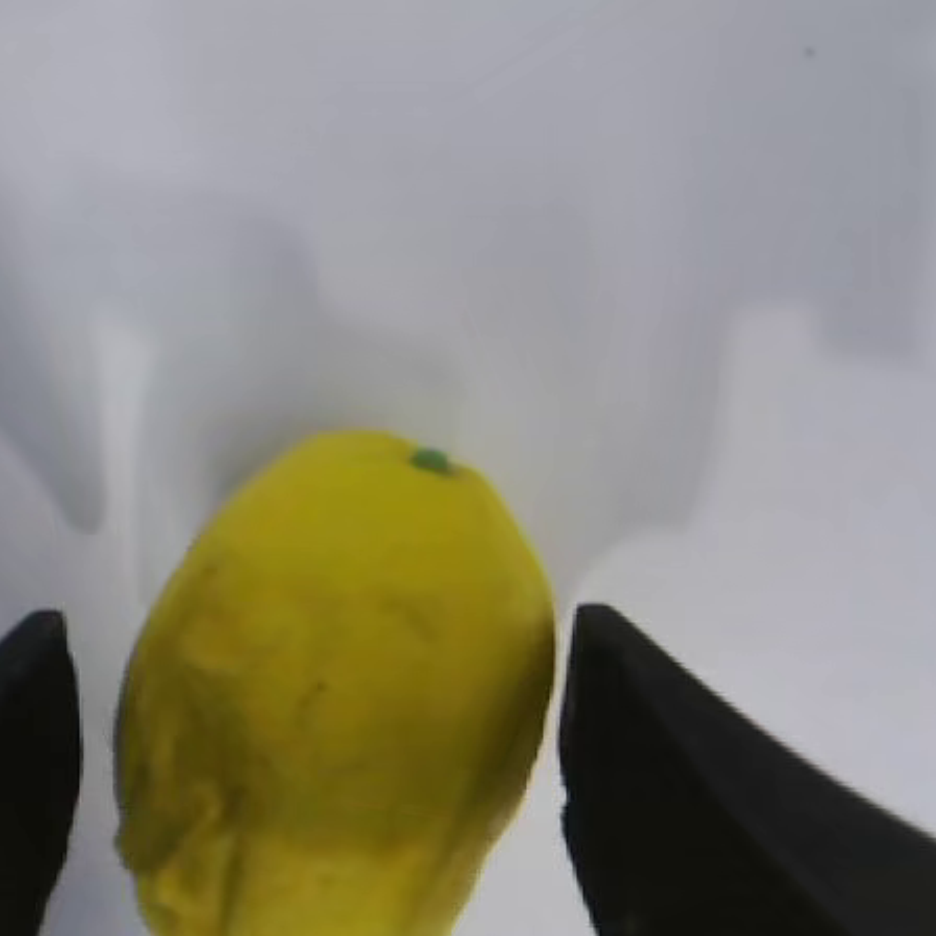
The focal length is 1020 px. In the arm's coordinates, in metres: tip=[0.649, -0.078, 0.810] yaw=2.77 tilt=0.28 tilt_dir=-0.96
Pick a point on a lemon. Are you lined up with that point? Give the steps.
Lemon: pixel (339, 711)
Going straight down, the gripper lands at: (312, 677)
Error right in the picture ≈ 0.008 m
Error up in the picture ≈ 0.010 m (measured in the arm's xy plane; from this camera angle, the point appears below the landing spot)
Picture right, in the arm's axes = (cos(yaw), sin(yaw)) = (cos(2.77), sin(2.77)) = (-0.932, 0.363)
Picture up, in the arm's axes = (-sin(yaw), cos(yaw)) = (-0.363, -0.932)
Move = error right * picture right + error up * picture up = 0.008 * (-0.932, 0.363) + 0.010 * (-0.363, -0.932) = (-0.011, -0.006) m
Target = tip + move = (0.649, -0.078) + (-0.011, -0.006) = (0.638, -0.084) m
Length of the move = sqrt((-0.011)^2 + (-0.006)^2) = 0.013 m
Lined up (within 0.02 m)? 0.013 < 0.02, so yes
